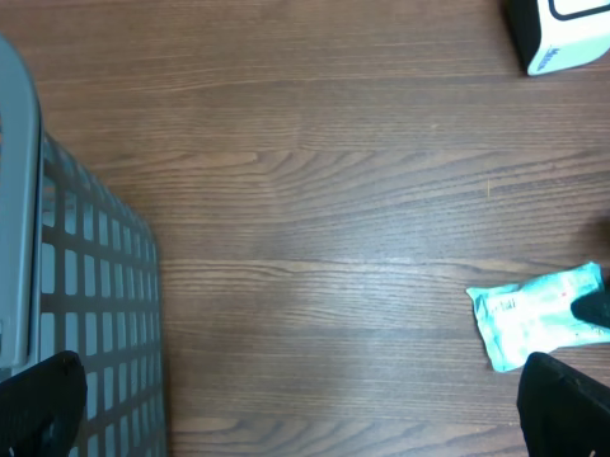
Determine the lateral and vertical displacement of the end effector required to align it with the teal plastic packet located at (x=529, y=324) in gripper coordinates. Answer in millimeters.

234 right, 194 down

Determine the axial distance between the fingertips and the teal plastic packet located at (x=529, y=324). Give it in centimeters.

25.7

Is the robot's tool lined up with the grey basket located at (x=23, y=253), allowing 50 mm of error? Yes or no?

no

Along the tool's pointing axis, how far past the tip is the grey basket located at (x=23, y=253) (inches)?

2.9

